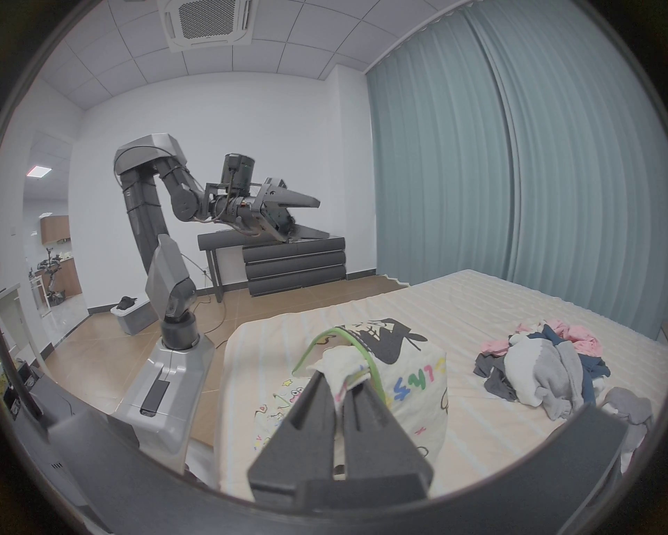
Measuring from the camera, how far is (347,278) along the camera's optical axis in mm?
2332

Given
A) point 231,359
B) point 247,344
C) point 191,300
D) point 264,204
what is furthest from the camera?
point 247,344

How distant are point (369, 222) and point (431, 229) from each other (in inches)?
33.75

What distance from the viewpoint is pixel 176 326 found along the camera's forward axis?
0.284 metres

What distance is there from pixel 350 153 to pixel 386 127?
532 millimetres

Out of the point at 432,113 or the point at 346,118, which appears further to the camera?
the point at 346,118

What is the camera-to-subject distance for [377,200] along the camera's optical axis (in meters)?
2.159

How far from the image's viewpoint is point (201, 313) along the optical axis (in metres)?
1.548

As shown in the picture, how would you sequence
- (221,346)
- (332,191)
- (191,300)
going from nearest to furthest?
1. (191,300)
2. (221,346)
3. (332,191)

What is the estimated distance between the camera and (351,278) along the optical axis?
7.700 ft

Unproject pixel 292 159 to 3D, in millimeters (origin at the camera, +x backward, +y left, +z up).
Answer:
(-2039, 528, 1374)

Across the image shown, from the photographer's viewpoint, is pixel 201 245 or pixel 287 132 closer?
pixel 201 245

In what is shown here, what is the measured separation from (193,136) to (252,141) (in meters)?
0.739

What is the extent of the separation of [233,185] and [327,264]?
194.5cm

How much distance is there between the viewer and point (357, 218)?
2191 millimetres

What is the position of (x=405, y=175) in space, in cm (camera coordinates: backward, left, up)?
(-169.8, -75.9, 97.8)

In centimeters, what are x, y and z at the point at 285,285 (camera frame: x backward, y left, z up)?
(-202.3, 55.8, -20.4)

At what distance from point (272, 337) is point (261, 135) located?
234.9 cm

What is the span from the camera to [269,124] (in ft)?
5.959

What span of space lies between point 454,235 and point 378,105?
1.857 m

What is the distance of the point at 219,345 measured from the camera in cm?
114.1

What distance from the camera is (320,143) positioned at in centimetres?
212.3

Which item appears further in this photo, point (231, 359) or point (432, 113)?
point (432, 113)
